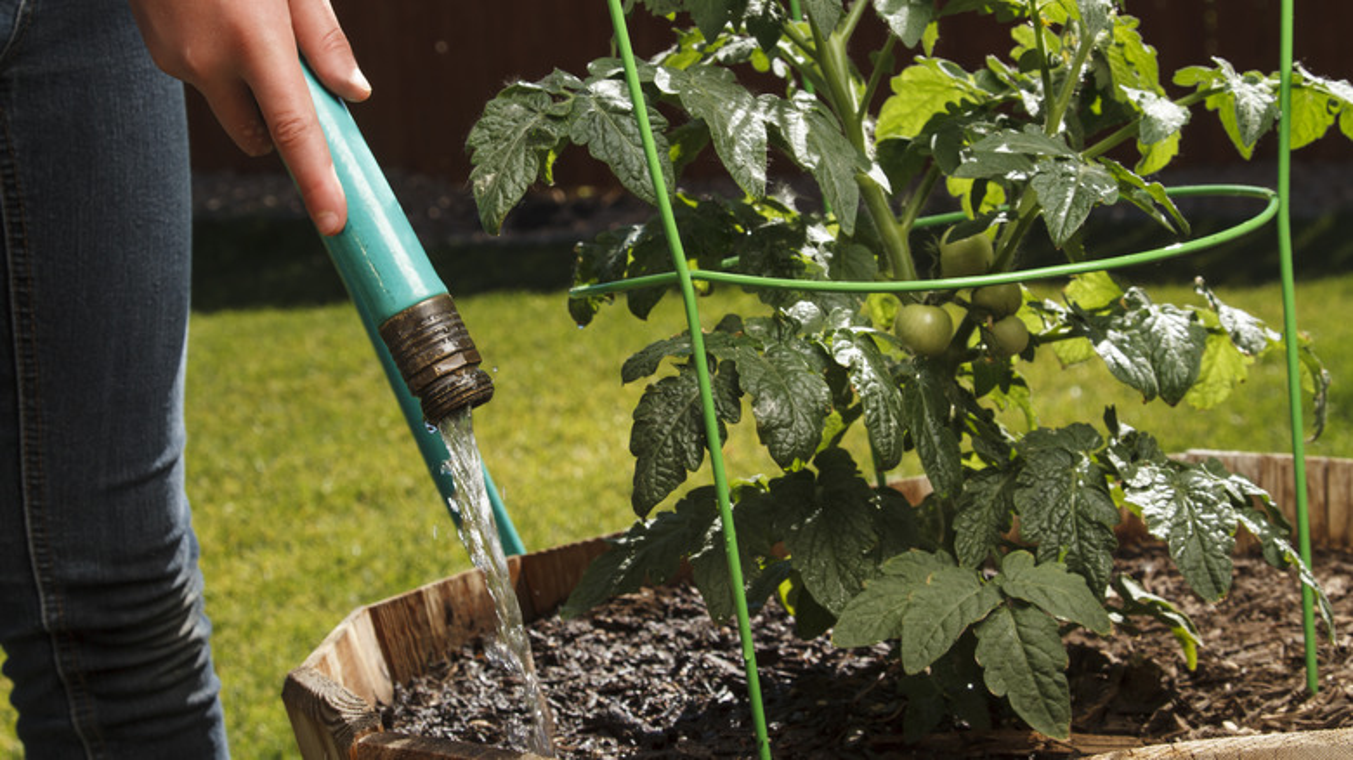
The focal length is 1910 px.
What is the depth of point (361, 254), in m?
0.685
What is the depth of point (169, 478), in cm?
92.7
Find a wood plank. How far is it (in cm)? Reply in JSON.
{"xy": [405, 634], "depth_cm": 94.3}
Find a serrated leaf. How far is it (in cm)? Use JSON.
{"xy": [1067, 502], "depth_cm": 75.4}
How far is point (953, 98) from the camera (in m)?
0.862
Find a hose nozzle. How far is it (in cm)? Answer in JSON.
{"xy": [437, 358], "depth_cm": 66.7}
